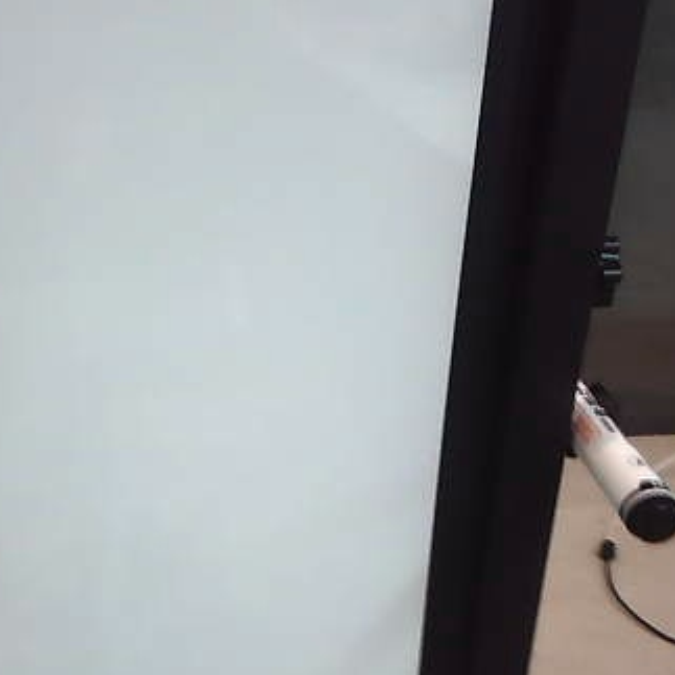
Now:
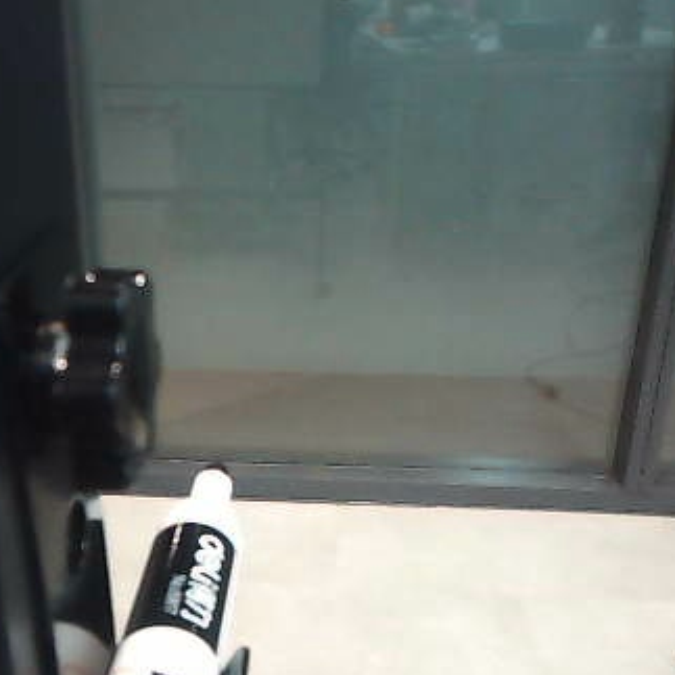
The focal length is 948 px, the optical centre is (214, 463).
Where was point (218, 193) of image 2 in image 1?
hidden
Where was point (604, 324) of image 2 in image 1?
hidden
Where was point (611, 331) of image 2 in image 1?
hidden
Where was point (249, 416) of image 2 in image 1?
hidden
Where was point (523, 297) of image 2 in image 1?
hidden
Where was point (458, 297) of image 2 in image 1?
hidden
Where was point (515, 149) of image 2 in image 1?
hidden
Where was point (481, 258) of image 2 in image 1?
hidden
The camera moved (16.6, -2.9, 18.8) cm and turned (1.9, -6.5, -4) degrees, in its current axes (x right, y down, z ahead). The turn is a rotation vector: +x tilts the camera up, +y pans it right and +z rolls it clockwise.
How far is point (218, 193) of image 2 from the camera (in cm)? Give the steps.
In image 1: hidden, so can't triangulate
Estimated depth ≈ 177.4 cm
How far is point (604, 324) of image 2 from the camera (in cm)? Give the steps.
In image 1: hidden, so can't triangulate
Estimated depth ≈ 182.7 cm
